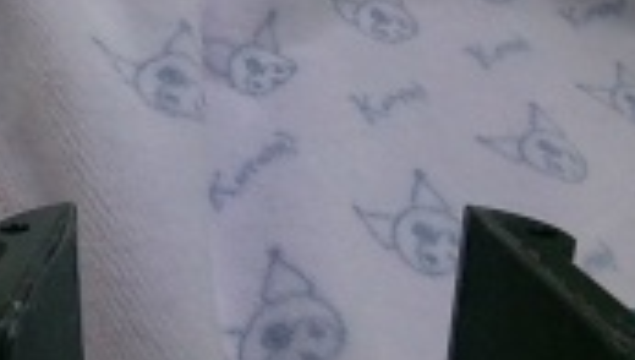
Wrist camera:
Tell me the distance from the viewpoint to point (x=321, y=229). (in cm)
17.1 centimetres

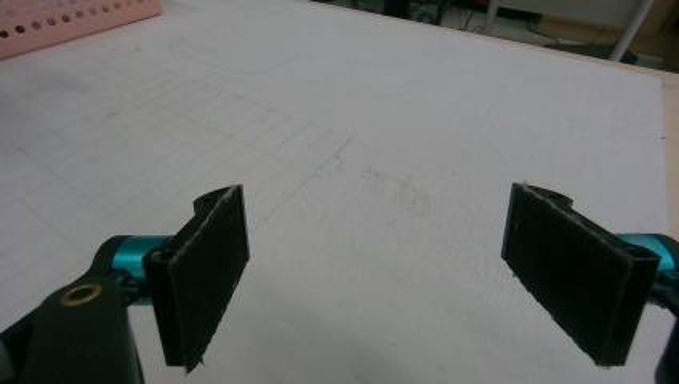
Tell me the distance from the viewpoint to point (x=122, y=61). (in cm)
36.0 centimetres

